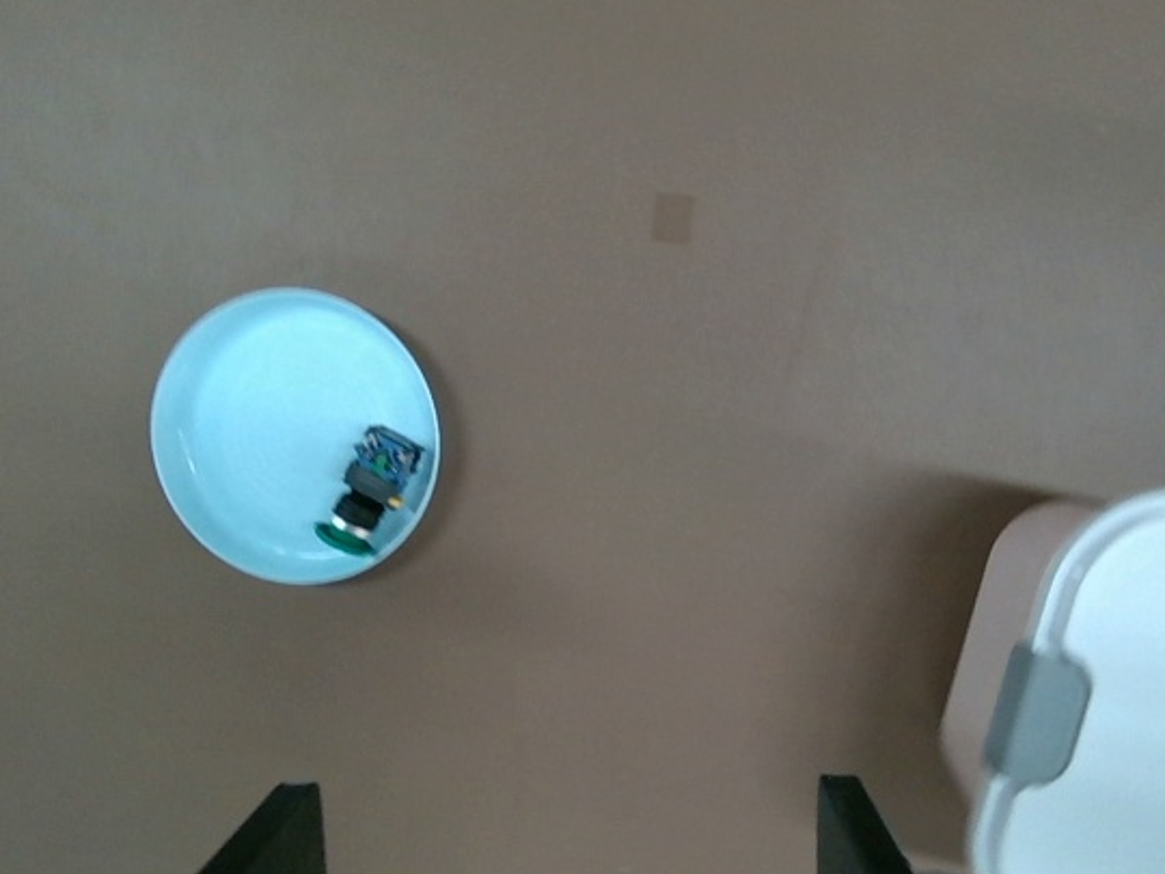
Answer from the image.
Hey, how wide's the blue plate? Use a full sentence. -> For the blue plate, the width is 0.187 meters.
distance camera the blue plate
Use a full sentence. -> As far as I can tell, the blue plate is 0.538 meters from the camera.
